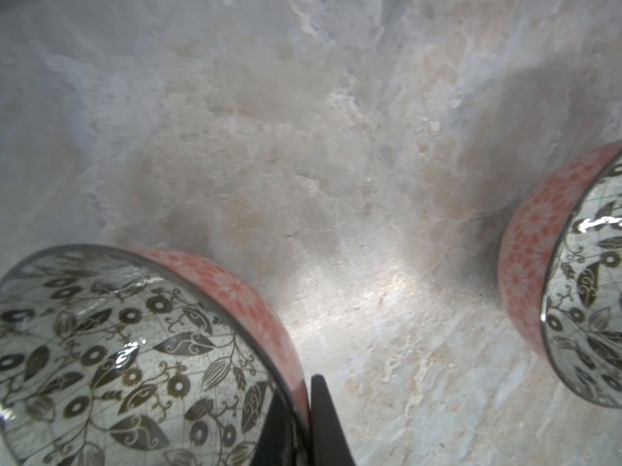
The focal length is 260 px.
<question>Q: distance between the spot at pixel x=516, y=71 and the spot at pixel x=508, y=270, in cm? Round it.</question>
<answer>10cm</answer>
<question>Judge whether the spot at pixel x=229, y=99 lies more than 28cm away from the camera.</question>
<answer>No</answer>
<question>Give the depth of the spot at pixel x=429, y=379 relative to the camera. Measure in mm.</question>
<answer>172mm</answer>
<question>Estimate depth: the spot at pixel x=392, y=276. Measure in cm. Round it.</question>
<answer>16cm</answer>
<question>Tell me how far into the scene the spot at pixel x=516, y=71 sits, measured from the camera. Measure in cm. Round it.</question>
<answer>15cm</answer>
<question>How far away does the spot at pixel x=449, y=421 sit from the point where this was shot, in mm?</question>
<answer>180mm</answer>
